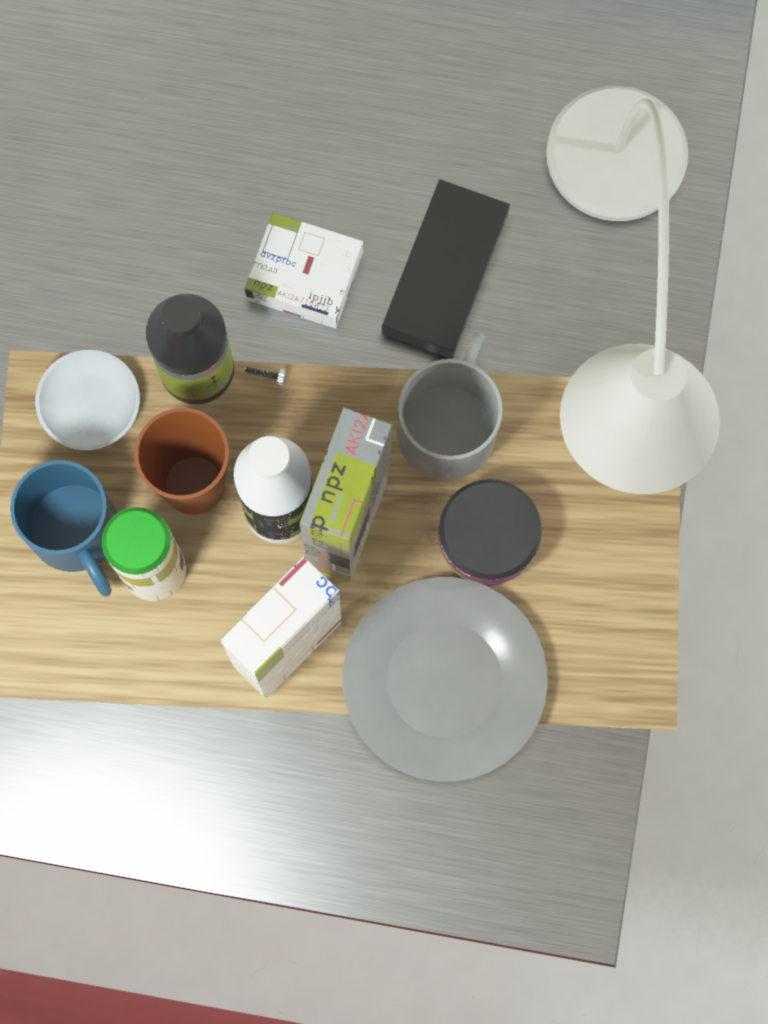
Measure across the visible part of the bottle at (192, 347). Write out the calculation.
Physical span ≈ 6.1 cm
Edges: (153, 359), (227, 338)
Apparent span = √((227 − 153)² + (359 − 338)²) = 77 px
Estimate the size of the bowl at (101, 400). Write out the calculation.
Physical span ≈ 8.6 cm
Edges: (36, 400), (138, 400)
Apparent span = 138 − 36 = 102 px
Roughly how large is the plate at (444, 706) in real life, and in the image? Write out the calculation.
Physical span ≈ 16.8 cm
Edges: (444, 577), (444, 781)
Apparent span = 781 − 577 = 204 px
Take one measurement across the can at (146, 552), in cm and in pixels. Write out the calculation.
Physical span ≈ 5.1 cm
Edges: (114, 569), (174, 539)
Apparent span = √((174 − 114)² + (569 − 539)²) = 67 px
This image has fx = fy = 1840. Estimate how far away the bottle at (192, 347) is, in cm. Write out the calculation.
Depth = focal length × physical span ÷ apparent span = 1840 × 6.1 ÷ 77 = 145.8 cm
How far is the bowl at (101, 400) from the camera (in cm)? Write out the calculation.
Depth = focal length × physical span ÷ apparent span = 1840 × 8.6 ÷ 102 = 155.1 cm
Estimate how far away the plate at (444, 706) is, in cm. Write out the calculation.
Depth = focal length × physical span ÷ apparent span = 1840 × 16.8 ÷ 204 = 151.5 cm
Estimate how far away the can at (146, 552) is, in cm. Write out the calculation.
Depth = focal length × physical span ÷ apparent span = 1840 × 5.1 ÷ 67 = 140.1 cm
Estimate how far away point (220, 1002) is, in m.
2.22
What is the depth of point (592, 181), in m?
1.59
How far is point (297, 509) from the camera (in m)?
1.44
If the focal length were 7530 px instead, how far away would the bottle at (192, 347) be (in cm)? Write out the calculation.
Depth = focal length × physical span ÷ apparent span = 7530 × 6.1 ÷ 77 = 596.5 cm
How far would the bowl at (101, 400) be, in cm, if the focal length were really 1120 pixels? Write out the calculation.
Depth = focal length × physical span ÷ apparent span = 1120 × 8.6 ÷ 102 = 94.4 cm
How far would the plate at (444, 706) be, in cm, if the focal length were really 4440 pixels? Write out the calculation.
Depth = focal length × physical span ÷ apparent span = 4440 × 16.8 ÷ 204 = 365.6 cm
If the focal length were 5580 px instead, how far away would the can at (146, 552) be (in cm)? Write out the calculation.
Depth = focal length × physical span ÷ apparent span = 5580 × 5.1 ÷ 67 = 424.7 cm
